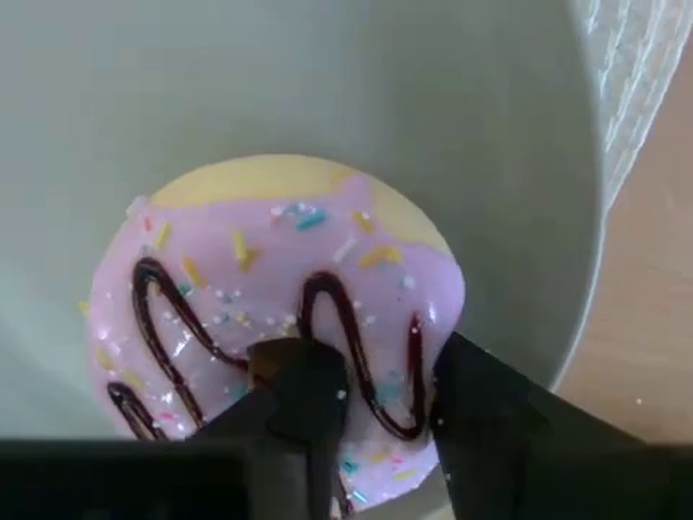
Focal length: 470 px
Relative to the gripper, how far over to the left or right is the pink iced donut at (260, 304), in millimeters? 26 left
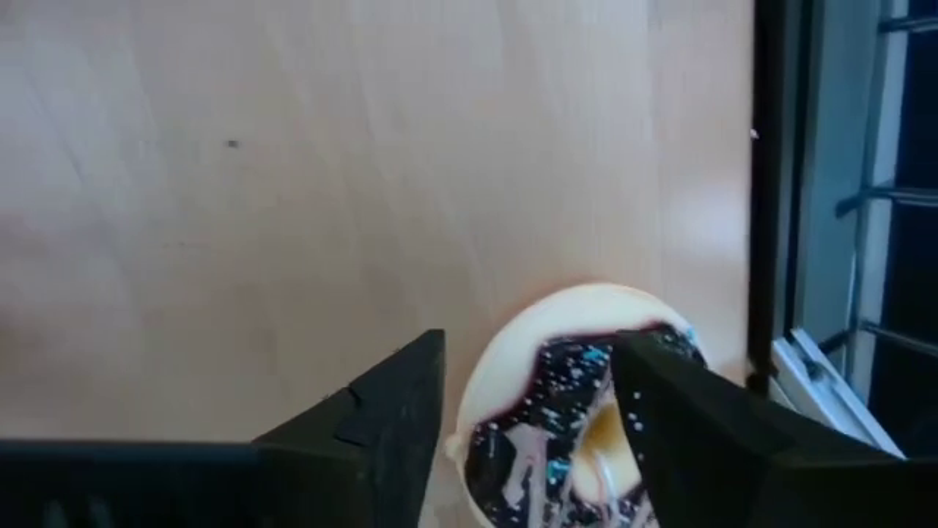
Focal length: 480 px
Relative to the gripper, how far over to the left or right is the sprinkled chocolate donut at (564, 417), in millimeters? 11 right
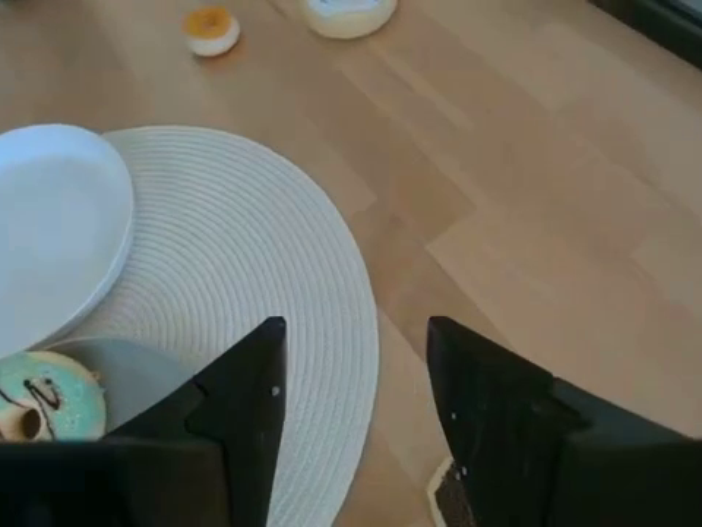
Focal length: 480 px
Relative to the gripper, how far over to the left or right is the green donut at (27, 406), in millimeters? 177 left
